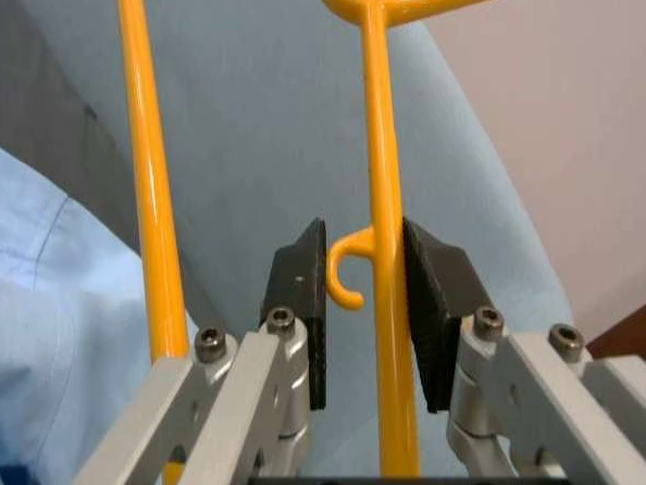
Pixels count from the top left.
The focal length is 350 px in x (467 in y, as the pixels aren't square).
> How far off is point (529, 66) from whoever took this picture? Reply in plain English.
In camera coordinates, point (529, 66) has a depth of 48.0 cm.
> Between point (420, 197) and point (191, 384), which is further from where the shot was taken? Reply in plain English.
Comparing how far point (191, 384) and point (420, 197) are from the camera, the farther is point (420, 197).
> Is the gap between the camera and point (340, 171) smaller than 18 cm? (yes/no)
No
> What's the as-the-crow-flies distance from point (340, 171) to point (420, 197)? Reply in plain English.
Taking depth into account, point (340, 171) and point (420, 197) are 9.7 cm apart.
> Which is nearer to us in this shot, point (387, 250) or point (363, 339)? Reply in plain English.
When point (387, 250) and point (363, 339) are compared by distance to the camera, the closer is point (387, 250).
